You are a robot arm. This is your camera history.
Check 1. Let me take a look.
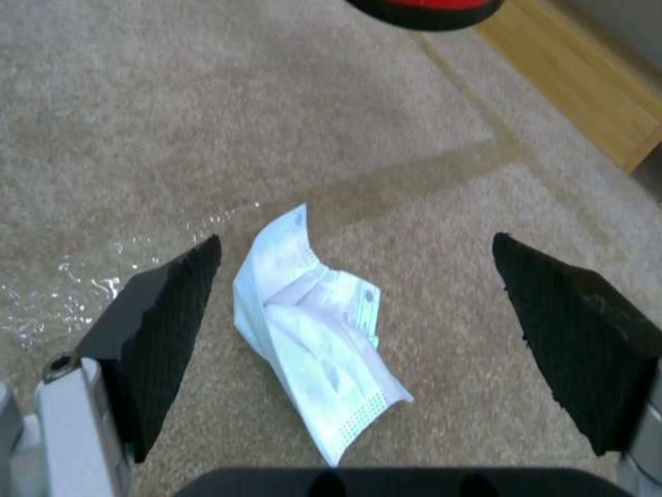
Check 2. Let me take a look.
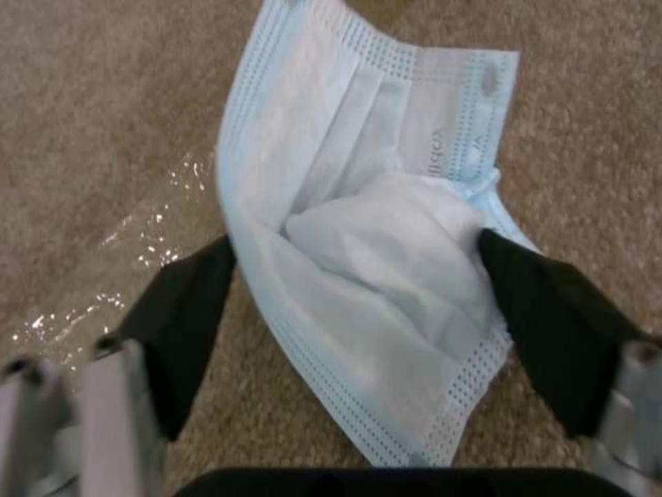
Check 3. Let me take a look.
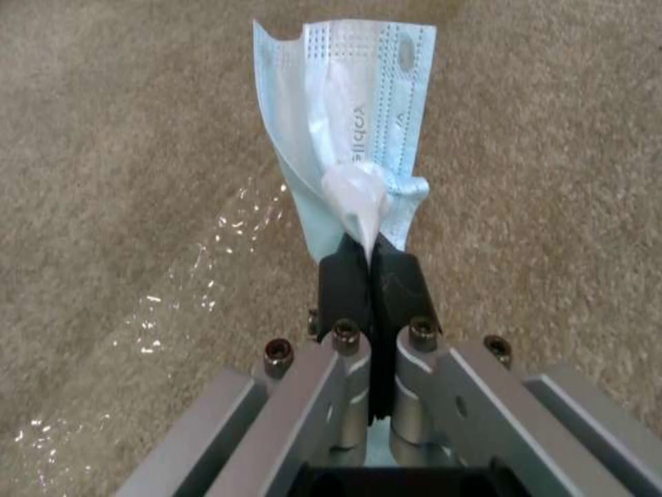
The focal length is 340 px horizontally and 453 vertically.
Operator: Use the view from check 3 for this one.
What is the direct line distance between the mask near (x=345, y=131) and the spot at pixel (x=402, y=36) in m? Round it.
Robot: 0.04
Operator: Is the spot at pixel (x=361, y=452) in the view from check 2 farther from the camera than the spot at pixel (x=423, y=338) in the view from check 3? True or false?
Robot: True.
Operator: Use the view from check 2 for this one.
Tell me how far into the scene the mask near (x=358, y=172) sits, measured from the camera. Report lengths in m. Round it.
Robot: 0.15
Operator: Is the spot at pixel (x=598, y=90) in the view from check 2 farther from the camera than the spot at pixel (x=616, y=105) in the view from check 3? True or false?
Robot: False.
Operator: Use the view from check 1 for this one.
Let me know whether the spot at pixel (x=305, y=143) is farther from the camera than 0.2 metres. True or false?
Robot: True.
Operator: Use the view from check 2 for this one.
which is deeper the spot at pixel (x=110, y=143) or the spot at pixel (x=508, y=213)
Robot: spot at pixel (x=110, y=143)
